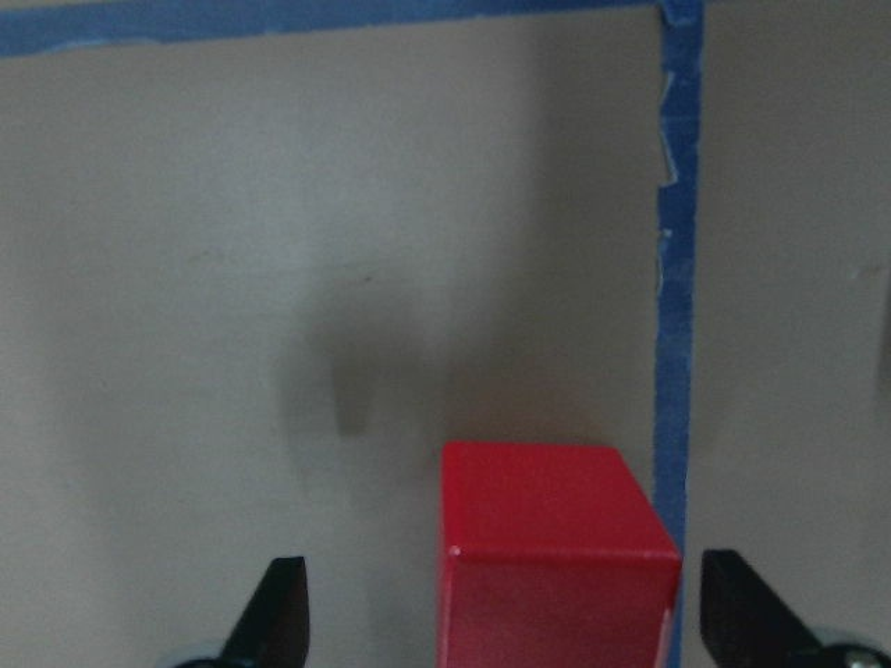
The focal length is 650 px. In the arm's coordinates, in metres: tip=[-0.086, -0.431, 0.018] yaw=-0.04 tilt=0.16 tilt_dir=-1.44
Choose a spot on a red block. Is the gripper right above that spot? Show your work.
Red block: pixel (561, 562)
Spot straight below the gripper: (499, 567)
Error right in the image ≈ 0.010 m
Error up in the image ≈ 0.015 m
Image right, in the arm's axes = (cos(yaw), sin(yaw)) = (cos(-0.04), sin(-0.04)) = (0.999, -0.040)
Image up, in the arm's axes = (-sin(yaw), cos(yaw)) = (0.040, 0.999)
Move = error right × image right + error up × image up = 0.010 × (0.999, -0.040) + 0.015 × (0.040, 0.999) = (0.011, 0.015) m
New position = tip + move = (-0.086, -0.431) + (0.011, 0.015) = (-0.075, -0.416) m
Length of the move = √(0.011² + 0.015²) = 0.019 m
Lined up (within 0.02 m)? 0.019 < 0.02, so yes
